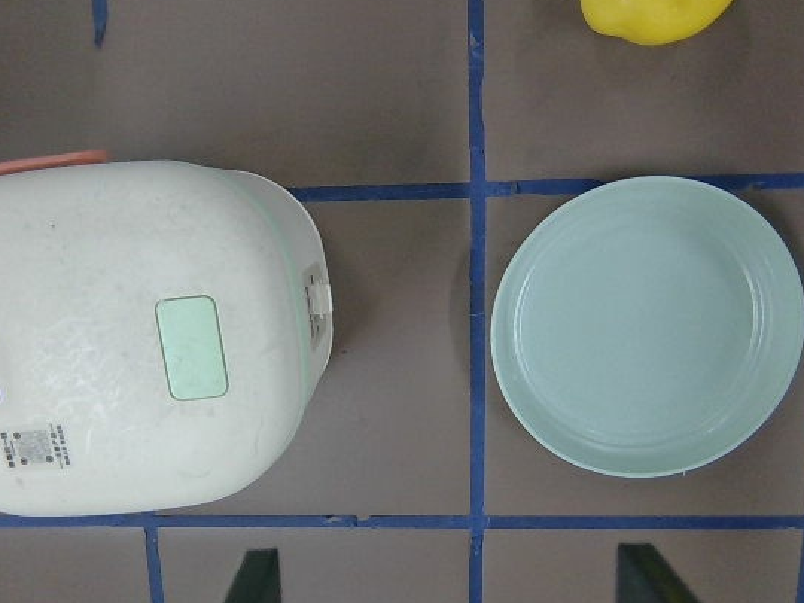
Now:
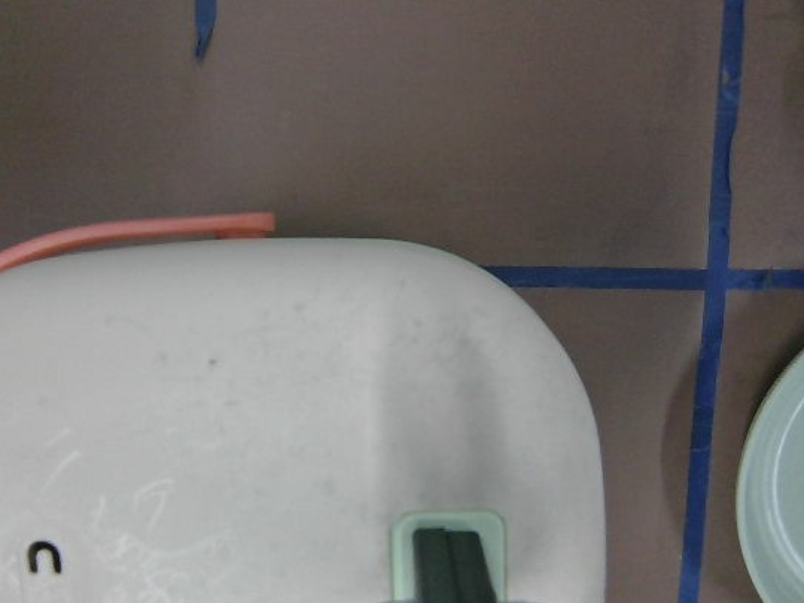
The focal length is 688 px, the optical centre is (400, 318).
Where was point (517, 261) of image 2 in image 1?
[335, 182]
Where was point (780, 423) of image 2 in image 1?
[521, 289]
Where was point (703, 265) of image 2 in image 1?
[468, 179]
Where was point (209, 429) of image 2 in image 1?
[55, 262]
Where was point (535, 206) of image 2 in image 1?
[344, 142]
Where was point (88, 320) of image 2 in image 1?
out of view
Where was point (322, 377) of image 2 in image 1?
[110, 231]
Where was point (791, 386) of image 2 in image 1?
[524, 261]
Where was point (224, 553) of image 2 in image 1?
[69, 328]
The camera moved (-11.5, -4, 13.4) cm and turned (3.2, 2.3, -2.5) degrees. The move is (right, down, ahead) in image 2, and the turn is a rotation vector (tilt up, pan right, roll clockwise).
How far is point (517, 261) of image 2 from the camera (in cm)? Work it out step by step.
In image 1: (335, 182)
Lens distortion: small
Without the rotation = (335, 182) rotated by (-3.2, -2.3, 2.5) degrees = (313, 218)
Parallax in x = 313 - 517 = -204 px
Pixels from centre = 313 - 400 = -87 px
Depth = (focal length * move right - pixels from centre * move ahead) / parallax = (688 * (-11.5) - (-87) * 13.4) / (-204) = (-7912 - (-1165.8)) / (-204) = -6746.2 / (-204) = 33.1 cm
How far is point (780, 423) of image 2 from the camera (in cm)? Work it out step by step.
In image 1: (521, 289)
Lens distortion: small
Without the rotation = (521, 289) rotated by (-3.2, -2.3, 2.5) degrees = (493, 332)
Parallax in x = 493 - 780 = -287 px
Pixels from centre = 493 - 400 = 93 px
Depth = (focal length * move right - pixels from centre * move ahead) / parallax = (688 * (-11.5) - 93 * 13.4) / (-287) = (-7912 - 1246.2) / (-287) = -9158.2 / (-287) = 31.9 cm
